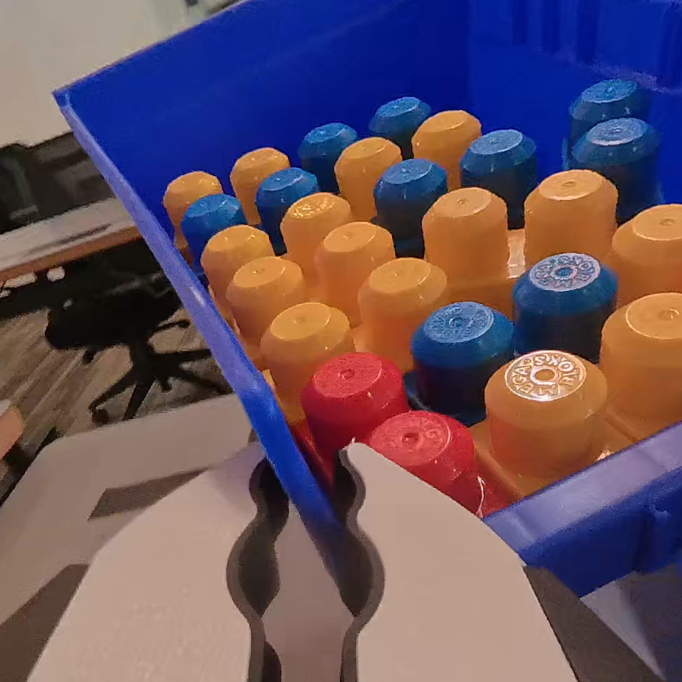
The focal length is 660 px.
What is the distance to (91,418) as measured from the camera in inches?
107.41

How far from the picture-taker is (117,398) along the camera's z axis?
2.850 meters

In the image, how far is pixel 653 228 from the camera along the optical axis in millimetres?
197

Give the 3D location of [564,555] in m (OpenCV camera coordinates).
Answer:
(0.043, 0.042, 0.121)

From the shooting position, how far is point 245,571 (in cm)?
9.0

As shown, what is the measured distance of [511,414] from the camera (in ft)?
0.495

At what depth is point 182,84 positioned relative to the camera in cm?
33.7

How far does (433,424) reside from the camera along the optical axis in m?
0.152

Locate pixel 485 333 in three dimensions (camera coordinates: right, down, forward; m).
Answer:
(0.037, 0.001, 0.176)

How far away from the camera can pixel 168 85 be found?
335 millimetres

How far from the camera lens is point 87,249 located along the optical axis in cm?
178.8
